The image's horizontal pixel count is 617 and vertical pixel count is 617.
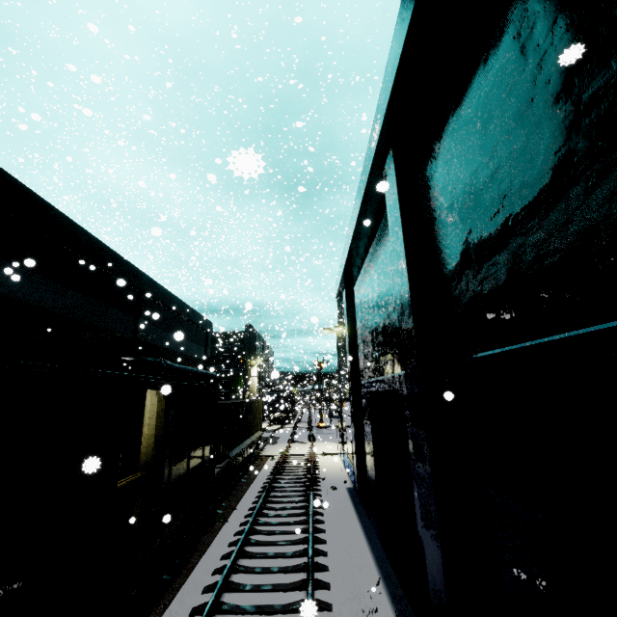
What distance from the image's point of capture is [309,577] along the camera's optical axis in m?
7.20

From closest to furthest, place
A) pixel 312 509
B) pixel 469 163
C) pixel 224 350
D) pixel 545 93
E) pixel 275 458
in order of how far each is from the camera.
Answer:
pixel 545 93, pixel 469 163, pixel 312 509, pixel 275 458, pixel 224 350

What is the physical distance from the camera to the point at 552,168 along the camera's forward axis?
316 centimetres

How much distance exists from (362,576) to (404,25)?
1183 cm

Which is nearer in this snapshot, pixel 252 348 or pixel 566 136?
pixel 566 136

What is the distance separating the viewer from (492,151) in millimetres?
4172

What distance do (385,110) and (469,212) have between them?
3092 mm

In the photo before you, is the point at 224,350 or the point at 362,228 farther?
the point at 224,350

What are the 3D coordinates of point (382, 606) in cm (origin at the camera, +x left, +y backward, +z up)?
(-162, -679, -657)

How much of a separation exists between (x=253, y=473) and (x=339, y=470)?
17.2 ft

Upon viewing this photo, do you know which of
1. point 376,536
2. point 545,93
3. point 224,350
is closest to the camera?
point 545,93

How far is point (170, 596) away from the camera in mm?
7328

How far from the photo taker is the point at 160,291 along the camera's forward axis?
18.3m

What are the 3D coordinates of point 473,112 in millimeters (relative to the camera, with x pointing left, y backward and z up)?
(-2460, -4590, 2919)

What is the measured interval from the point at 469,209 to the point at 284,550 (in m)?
10.3

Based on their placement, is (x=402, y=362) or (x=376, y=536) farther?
(x=376, y=536)

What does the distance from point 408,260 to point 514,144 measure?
2.83 m

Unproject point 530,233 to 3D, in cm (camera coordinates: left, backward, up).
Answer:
(-252, -350, 85)

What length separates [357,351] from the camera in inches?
623

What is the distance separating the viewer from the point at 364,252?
41.1 ft

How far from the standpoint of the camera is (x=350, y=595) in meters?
7.12

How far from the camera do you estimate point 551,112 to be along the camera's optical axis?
3156 mm

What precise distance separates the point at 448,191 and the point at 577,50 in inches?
136
